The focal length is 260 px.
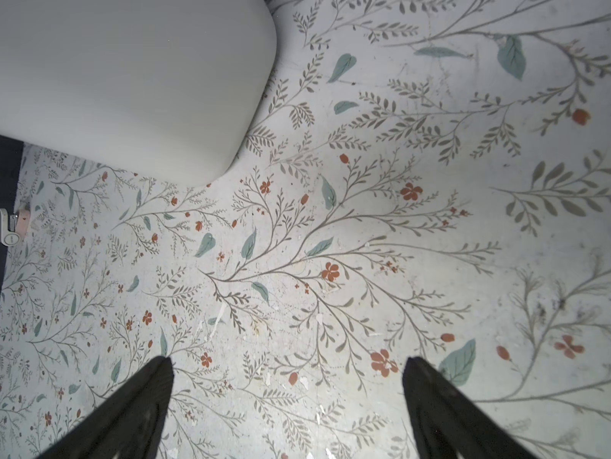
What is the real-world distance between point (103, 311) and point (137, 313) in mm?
76

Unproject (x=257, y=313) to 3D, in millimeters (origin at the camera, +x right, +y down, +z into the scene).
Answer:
(-48, 76, 251)

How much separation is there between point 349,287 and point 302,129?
150mm

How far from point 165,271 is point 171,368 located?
0.24m

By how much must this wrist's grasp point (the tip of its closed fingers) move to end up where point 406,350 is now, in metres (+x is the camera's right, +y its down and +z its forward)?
(0.082, 0.035, 0.104)

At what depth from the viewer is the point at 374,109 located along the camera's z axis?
231 mm

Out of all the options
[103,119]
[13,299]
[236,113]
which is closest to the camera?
[103,119]

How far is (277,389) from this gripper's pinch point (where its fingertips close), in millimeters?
164

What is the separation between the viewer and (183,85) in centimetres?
18.8

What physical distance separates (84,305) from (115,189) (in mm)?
168

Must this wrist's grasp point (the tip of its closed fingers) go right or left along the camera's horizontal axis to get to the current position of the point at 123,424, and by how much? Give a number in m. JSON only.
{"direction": "left", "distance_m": 0.044}

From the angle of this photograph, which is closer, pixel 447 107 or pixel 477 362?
pixel 477 362

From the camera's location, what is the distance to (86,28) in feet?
0.42

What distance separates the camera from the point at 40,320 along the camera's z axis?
409 mm

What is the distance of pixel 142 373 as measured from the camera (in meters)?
0.08

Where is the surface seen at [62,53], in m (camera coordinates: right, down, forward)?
(-0.129, -0.088, 0.126)

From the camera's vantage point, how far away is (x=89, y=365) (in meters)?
0.34

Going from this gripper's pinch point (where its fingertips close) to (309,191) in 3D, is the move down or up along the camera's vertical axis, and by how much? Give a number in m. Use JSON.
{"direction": "up", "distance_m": 0.082}

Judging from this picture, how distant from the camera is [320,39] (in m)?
0.26

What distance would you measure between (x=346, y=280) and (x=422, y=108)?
14.7cm

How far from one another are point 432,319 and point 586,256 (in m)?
0.09

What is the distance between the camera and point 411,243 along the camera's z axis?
0.21 meters

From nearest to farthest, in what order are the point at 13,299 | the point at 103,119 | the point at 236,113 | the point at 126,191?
the point at 103,119 < the point at 236,113 < the point at 126,191 < the point at 13,299

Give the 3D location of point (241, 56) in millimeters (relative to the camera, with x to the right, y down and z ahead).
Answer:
(-57, -143, 221)

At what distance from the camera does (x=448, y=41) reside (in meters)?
0.21

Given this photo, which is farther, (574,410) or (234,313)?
(234,313)

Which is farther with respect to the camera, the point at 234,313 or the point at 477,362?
the point at 234,313
